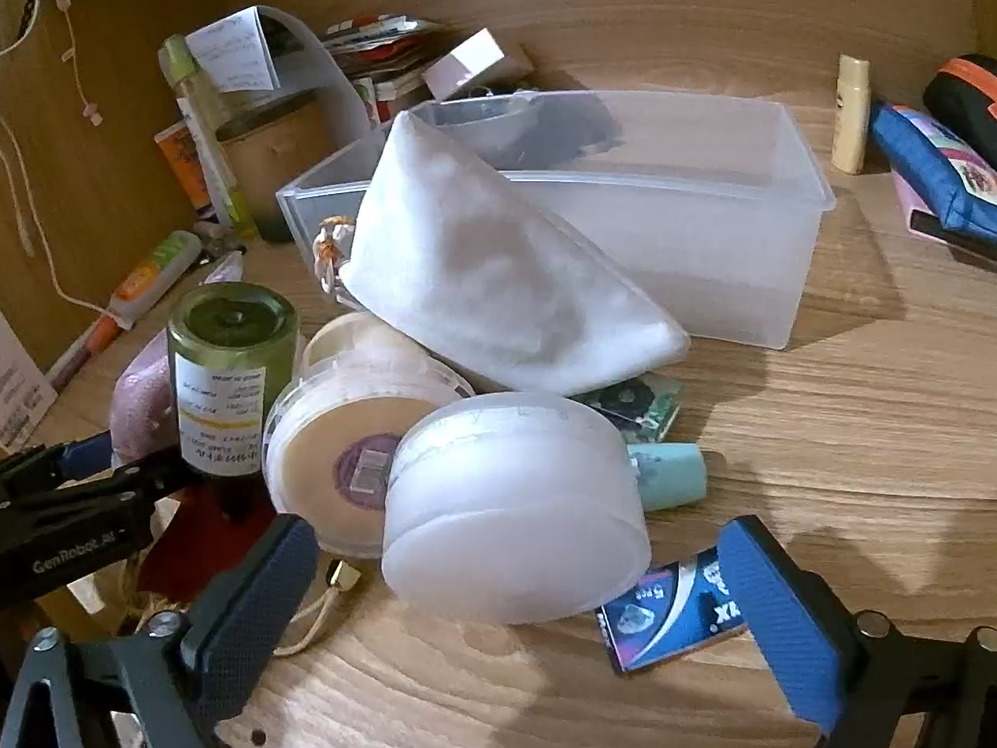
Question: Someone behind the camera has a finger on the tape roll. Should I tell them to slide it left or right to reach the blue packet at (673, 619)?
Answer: right

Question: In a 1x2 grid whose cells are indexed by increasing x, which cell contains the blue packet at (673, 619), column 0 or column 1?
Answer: column 1

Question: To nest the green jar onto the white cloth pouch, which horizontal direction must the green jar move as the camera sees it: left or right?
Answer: right

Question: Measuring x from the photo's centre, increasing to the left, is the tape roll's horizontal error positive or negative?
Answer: positive

